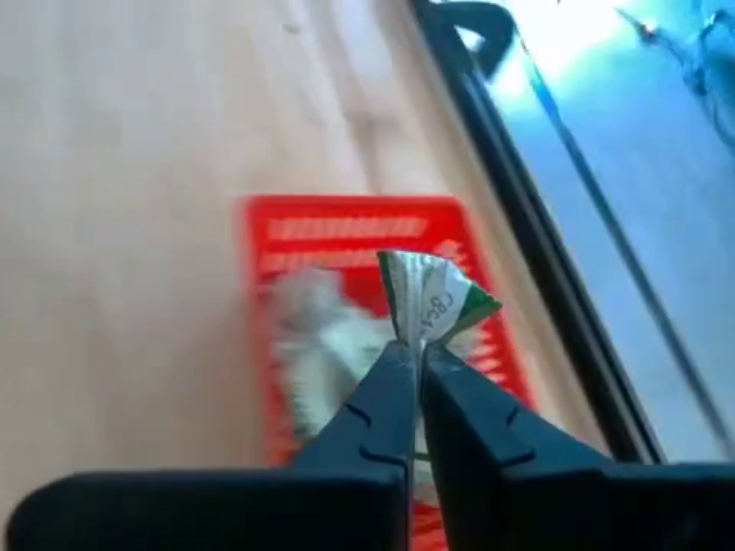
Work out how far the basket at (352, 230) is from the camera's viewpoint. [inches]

About 9.7 inches from the camera.

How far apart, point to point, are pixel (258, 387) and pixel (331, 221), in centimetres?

Straight line: 8.5 centimetres.

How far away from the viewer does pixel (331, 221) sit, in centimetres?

Maybe 23.7 centimetres.

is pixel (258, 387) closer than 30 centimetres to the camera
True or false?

true

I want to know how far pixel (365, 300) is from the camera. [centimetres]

Estimated at 26.2 centimetres.

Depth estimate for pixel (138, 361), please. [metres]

0.215 metres from the camera.

